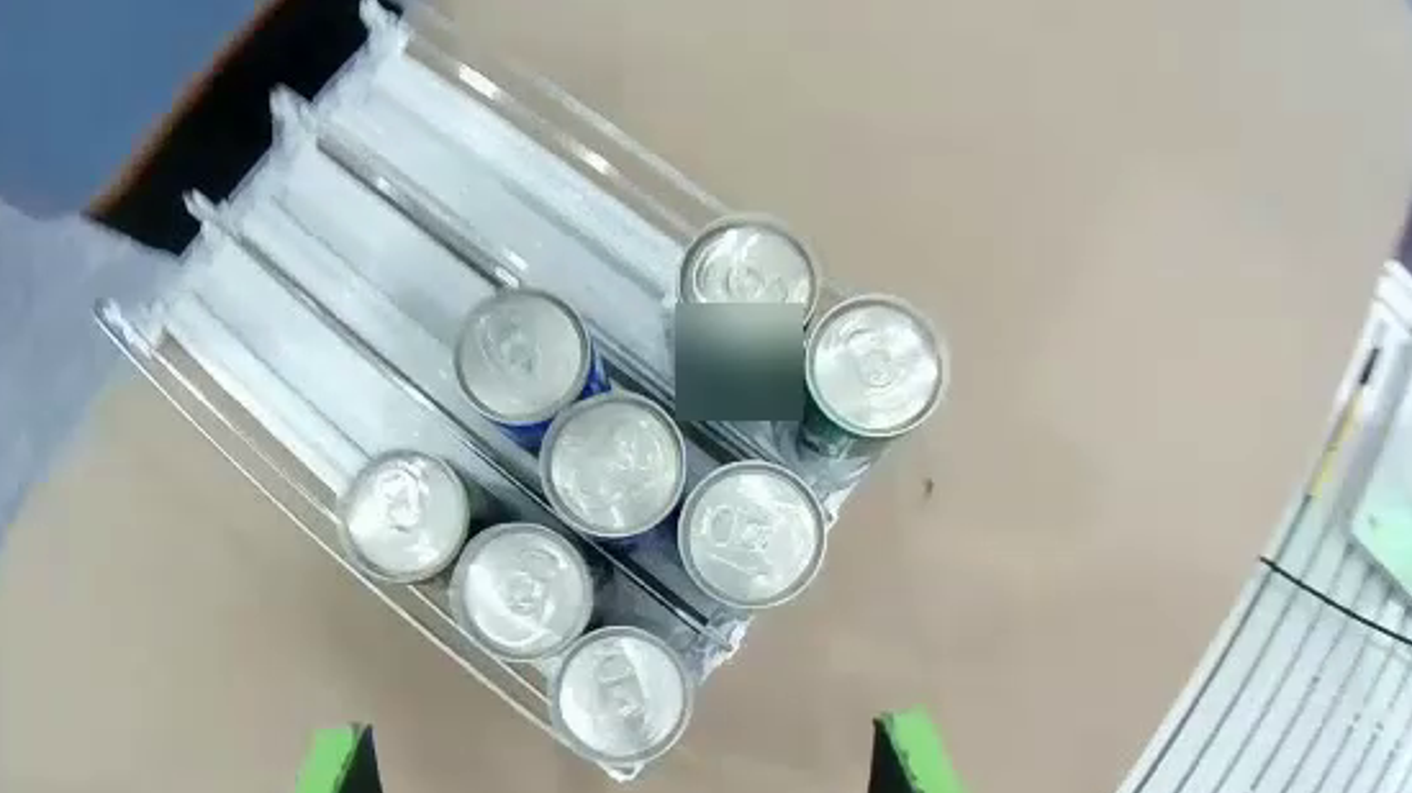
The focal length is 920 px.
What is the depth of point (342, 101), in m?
0.50
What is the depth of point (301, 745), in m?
0.46
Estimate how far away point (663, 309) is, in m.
0.47
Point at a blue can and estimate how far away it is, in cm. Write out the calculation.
Location: (525, 352)
Opposite edges: (475, 407), (577, 317)
Size in pixels = sqrt((577 - 475)**2 + (407 - 317)**2) = 136 px
True size ~ 5.0 cm
Depth = focal length * true size / size in pixels = 920 * 5.0 / 136 = 33.8 cm
